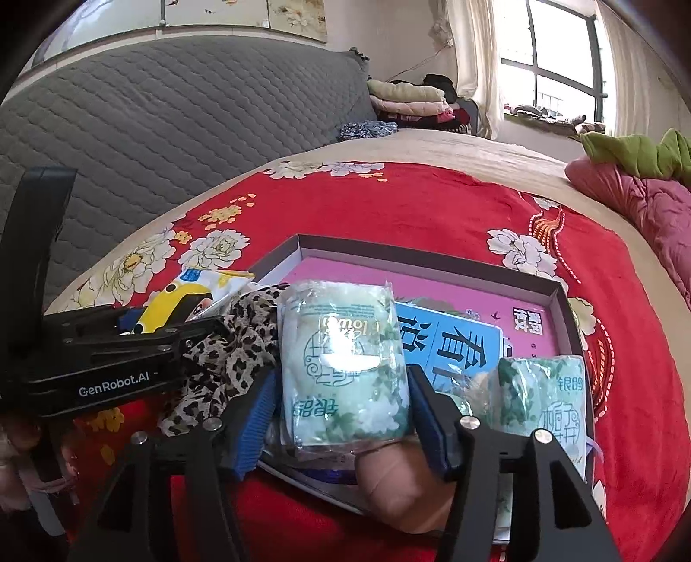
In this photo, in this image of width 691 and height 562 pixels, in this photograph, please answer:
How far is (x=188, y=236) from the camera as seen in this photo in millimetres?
368

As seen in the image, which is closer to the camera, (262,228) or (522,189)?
(262,228)

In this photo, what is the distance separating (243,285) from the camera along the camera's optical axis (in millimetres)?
170

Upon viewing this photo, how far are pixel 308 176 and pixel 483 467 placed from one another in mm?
584

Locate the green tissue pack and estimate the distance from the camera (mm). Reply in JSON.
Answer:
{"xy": [343, 363], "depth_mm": 99}

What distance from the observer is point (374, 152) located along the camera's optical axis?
74.2cm

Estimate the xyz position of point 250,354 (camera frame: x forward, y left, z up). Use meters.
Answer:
(0.112, 0.041, -0.023)

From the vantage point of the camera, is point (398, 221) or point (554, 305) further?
point (398, 221)

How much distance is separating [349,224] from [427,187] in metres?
0.19

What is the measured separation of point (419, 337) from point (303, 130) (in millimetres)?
1027

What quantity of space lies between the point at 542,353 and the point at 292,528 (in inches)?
8.75

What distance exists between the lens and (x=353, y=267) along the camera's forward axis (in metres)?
0.29

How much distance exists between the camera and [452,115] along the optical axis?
1308 mm

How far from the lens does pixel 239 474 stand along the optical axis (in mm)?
58

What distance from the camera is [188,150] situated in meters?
0.53

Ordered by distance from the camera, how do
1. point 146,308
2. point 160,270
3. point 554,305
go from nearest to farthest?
point 146,308
point 554,305
point 160,270

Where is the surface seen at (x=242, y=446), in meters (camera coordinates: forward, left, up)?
(0.068, 0.030, -0.043)

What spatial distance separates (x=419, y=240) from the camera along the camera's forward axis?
1.043 ft
